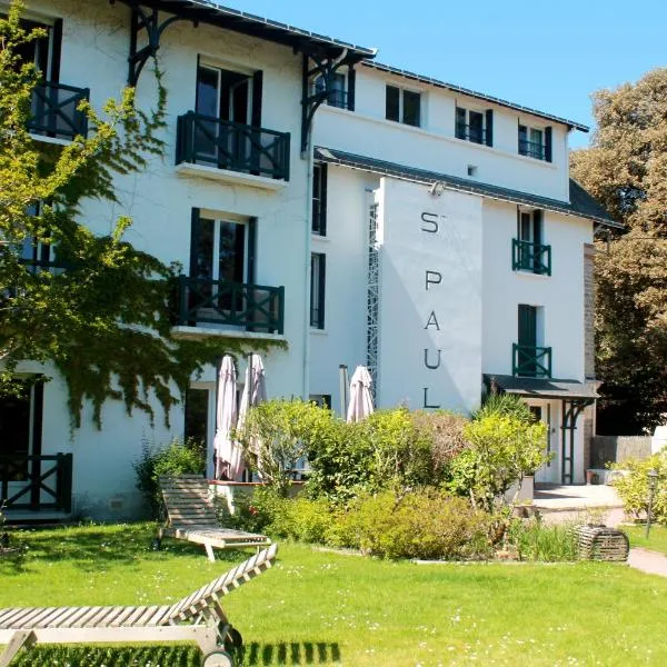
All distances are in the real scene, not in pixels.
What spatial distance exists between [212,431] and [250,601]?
9.03 metres

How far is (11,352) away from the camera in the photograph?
42.2 feet

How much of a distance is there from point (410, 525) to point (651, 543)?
14.7ft

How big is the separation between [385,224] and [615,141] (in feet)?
53.8

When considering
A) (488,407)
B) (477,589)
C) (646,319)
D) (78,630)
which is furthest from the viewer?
(646,319)

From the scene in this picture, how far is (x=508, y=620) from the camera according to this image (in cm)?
841

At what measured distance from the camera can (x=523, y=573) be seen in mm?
10758

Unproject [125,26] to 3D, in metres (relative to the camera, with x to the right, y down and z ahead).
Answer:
(-3.88, -5.72, 17.28)

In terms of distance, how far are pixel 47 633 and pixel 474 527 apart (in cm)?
697

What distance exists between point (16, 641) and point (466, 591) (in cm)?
500

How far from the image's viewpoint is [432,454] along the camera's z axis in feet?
48.2

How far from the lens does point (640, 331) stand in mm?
31984

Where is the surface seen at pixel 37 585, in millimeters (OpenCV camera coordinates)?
(-3085, 2622, 9672)

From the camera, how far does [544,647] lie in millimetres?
7520

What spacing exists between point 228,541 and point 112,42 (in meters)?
10.2

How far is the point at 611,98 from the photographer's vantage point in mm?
34594

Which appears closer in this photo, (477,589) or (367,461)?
(477,589)

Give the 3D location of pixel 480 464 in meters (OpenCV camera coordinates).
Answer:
(2.17, 1.93, 13.70)

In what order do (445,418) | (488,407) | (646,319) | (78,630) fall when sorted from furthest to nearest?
(646,319) > (488,407) > (445,418) > (78,630)

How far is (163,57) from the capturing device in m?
17.8

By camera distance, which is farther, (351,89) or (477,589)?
(351,89)

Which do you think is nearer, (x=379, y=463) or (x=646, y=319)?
(x=379, y=463)

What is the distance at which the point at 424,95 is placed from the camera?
24844mm
